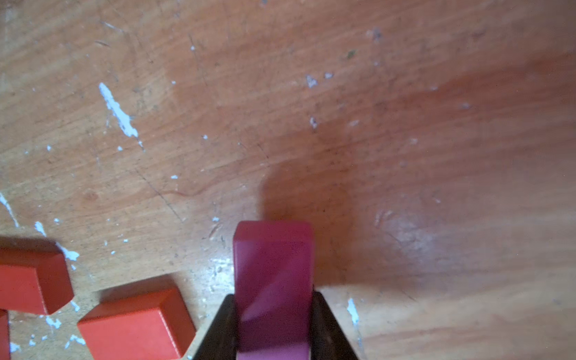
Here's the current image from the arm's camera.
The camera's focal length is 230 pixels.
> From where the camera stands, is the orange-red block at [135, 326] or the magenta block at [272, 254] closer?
The magenta block is in front.
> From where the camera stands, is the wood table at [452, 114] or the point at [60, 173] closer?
The wood table at [452, 114] is in front.
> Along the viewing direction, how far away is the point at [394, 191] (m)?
Estimated at 0.095 metres.
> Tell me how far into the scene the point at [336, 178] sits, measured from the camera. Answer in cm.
Maybe 9.8 centimetres.
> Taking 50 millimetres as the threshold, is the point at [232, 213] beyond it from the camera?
yes
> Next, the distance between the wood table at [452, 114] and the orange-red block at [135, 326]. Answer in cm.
Estimated: 16.4 centimetres.
